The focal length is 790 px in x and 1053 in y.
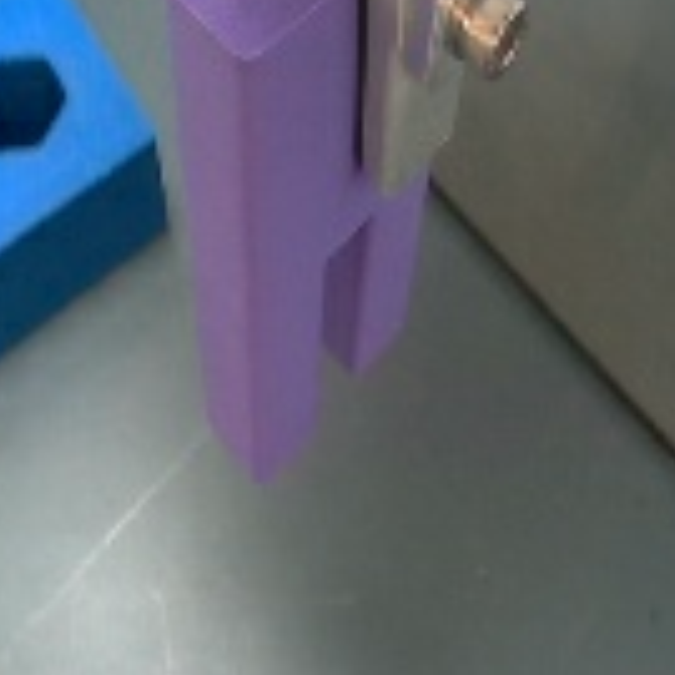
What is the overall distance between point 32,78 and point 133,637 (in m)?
0.183

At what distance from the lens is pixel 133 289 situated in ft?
1.142

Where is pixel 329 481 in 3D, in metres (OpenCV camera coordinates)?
(-0.003, 0.043, 0.323)

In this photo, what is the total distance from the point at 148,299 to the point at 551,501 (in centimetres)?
18.3

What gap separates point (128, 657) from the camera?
0.293 meters

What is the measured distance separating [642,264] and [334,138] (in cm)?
22.8

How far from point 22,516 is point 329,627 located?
124 millimetres

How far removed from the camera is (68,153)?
0.311m

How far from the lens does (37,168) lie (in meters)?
0.308

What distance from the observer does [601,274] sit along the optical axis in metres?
0.338

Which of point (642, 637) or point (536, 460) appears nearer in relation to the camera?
point (642, 637)

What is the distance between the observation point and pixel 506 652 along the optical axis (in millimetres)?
305

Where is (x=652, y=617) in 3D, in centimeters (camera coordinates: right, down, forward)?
(12.1, 8.0, 31.3)

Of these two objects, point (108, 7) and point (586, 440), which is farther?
point (108, 7)

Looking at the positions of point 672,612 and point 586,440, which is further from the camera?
point 586,440

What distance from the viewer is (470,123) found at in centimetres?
35.9

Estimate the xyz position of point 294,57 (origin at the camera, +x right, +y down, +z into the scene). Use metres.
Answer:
(-0.007, -0.033, 0.121)

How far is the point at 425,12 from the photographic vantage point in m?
0.119

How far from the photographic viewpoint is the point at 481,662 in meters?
0.303

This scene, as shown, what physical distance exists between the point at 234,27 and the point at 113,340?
0.239 metres

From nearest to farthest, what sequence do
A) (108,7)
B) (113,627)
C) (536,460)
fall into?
1. (113,627)
2. (536,460)
3. (108,7)

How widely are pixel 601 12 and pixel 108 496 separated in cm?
25.2

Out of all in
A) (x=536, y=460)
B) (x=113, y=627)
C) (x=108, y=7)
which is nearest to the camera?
(x=113, y=627)
